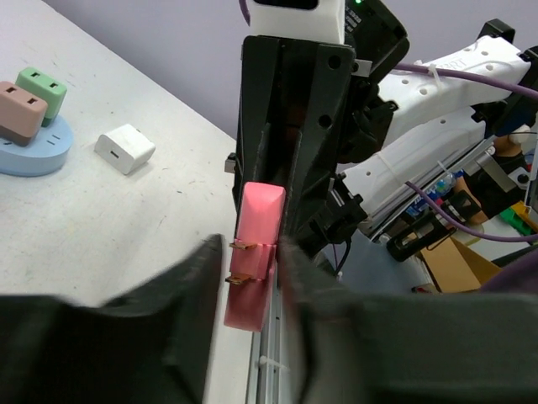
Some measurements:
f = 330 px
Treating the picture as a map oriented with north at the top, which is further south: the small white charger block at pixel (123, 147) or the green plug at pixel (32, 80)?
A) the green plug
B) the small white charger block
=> B
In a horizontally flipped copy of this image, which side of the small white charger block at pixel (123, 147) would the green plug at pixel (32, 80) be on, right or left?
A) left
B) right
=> B
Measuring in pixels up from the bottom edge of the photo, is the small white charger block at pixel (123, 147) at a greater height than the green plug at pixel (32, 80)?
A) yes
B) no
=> B
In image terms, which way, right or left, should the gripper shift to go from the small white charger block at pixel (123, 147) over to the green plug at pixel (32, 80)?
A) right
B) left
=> B
